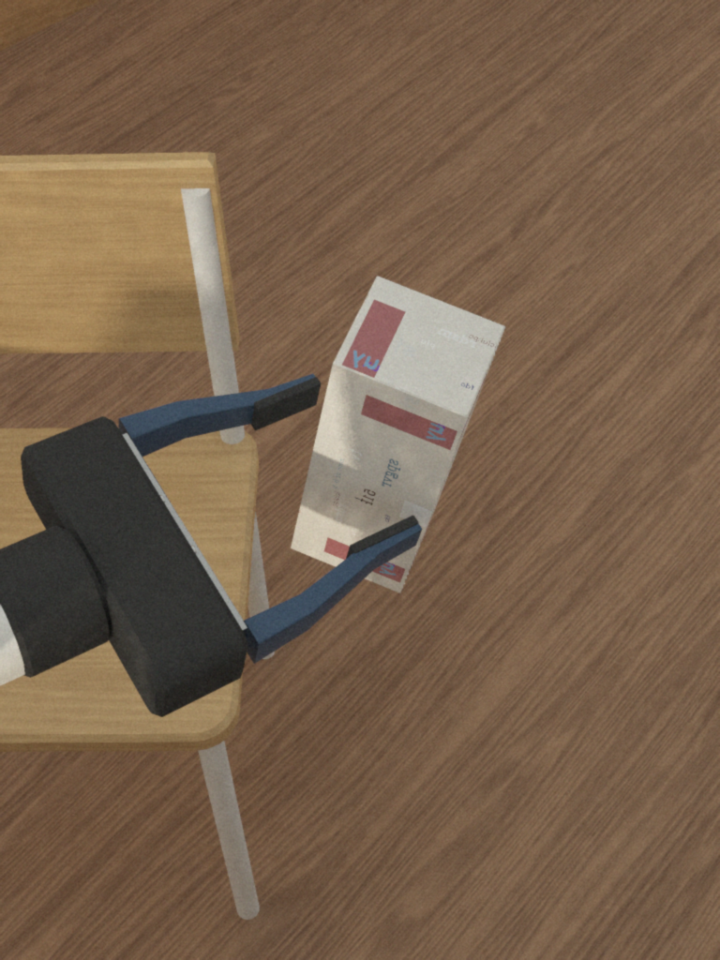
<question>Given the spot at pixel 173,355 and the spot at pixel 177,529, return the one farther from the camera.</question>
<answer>spot at pixel 173,355</answer>
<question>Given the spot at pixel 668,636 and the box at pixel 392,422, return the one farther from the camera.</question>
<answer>spot at pixel 668,636</answer>
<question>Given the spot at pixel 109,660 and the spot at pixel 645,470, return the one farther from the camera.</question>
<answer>spot at pixel 645,470</answer>
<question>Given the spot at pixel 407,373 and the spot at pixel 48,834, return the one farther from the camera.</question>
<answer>spot at pixel 48,834</answer>
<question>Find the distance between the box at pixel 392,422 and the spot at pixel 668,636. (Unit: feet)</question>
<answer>4.4</answer>
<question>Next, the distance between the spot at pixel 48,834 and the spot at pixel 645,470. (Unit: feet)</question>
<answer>3.4</answer>
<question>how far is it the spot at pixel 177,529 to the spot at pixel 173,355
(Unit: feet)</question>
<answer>5.5</answer>
